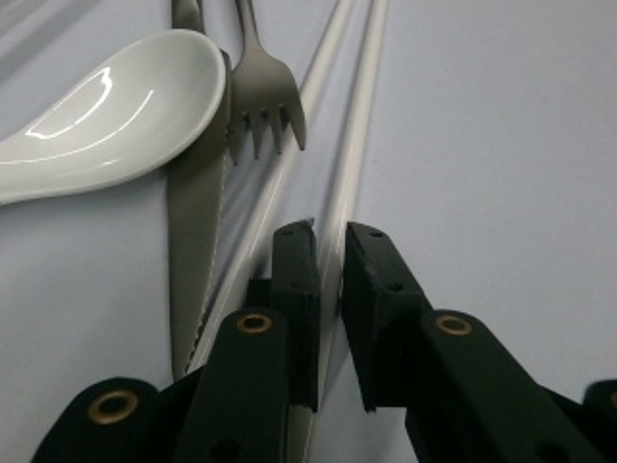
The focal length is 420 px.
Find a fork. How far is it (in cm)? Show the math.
Pixel: (265, 85)
Edges: (232, 77), (292, 77)
Span in the image = 292 − 232 = 60 px
True span ≈ 2.0 cm
Distance = focal length × true span ÷ span in the image = 420 × 2.0 ÷ 60 = 14.0 cm
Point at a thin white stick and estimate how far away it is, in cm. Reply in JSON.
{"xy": [253, 247], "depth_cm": 11.6}
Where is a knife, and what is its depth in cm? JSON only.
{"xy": [199, 166], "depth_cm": 12.2}
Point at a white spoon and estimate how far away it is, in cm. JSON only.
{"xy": [134, 112], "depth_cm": 11.8}
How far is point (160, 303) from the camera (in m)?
0.108
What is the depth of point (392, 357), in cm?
7.4
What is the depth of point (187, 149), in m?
0.124
